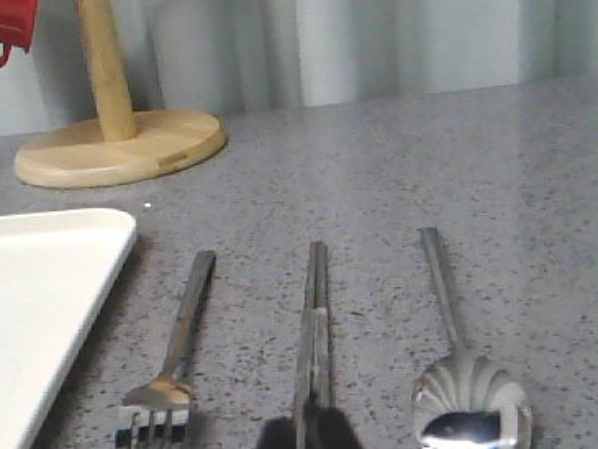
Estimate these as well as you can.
Q1. how far away is the surface at x=10, y=185 from the camera in this shot
Report lengths in millimeters.
A1. 542 millimeters.

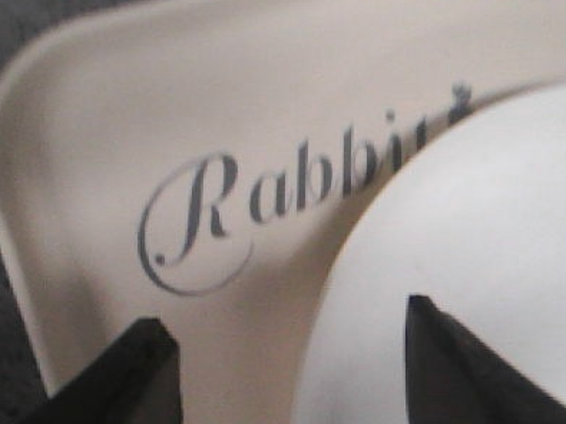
Q2. how far away is the surface at x=112, y=109 from the camera in this shot
Report lengths in millimeters.
A2. 179 millimeters.

